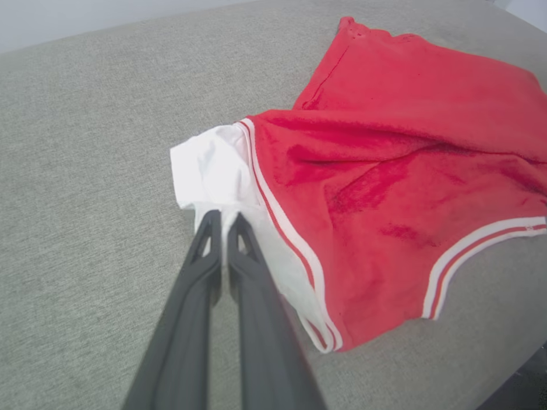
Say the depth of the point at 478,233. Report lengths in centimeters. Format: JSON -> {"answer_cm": 23.8}
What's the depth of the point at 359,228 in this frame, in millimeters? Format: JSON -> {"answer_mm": 214}
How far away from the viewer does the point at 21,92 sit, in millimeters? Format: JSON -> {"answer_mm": 241}
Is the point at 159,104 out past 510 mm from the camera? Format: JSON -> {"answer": false}
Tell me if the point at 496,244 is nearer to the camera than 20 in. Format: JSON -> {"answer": true}
